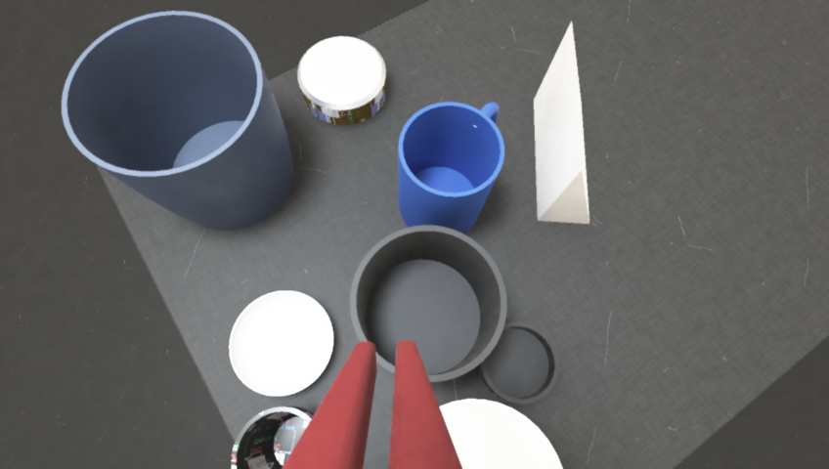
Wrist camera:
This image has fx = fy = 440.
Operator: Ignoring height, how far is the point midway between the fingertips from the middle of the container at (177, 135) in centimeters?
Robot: 24
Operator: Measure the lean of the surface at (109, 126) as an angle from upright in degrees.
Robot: 2
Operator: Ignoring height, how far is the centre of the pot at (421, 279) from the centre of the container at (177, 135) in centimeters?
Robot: 23
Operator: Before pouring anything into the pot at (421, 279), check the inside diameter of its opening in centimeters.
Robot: 10
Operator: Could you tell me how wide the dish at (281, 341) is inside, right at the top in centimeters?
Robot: 8
